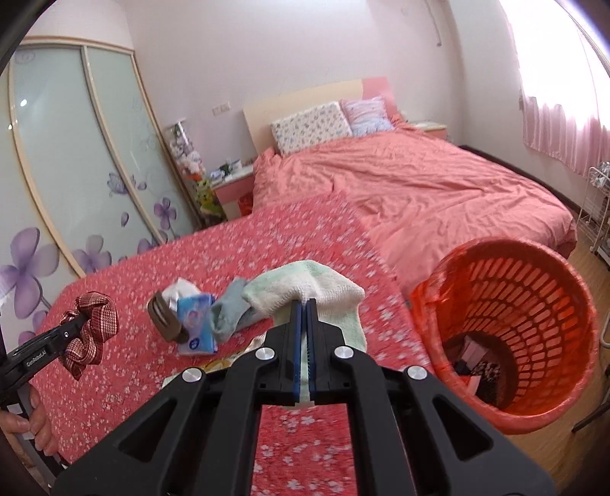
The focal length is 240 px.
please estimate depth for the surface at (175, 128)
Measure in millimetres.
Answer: around 1747 millimetres
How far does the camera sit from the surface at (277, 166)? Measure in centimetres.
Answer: around 164.3 centimetres
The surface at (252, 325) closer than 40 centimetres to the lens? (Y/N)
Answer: Y
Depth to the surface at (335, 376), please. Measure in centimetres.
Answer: around 6.8 centimetres
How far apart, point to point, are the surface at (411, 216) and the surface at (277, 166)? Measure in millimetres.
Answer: around 1149 millimetres
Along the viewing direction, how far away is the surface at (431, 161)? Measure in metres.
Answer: around 1.145 metres
